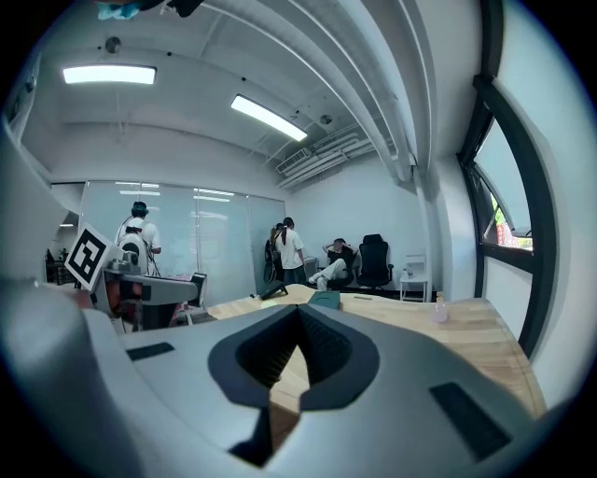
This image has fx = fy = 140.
1. Would you say the spot at (315,215) sits under 1 m away from the camera? Answer yes or no.
No
2. camera to the spot at (269,221) distance pls
Use meters.
3.54
3. Please tell me the depth of the spot at (237,188) as seen from the camera. Use meters.
3.01
4. Quick one: how much further out is the spot at (308,187) than the spot at (409,195) in meters?
1.56
5. Camera-to-spot at (323,182) range in meters?
3.34
6. What's the depth to the spot at (392,160) in meters?
1.47
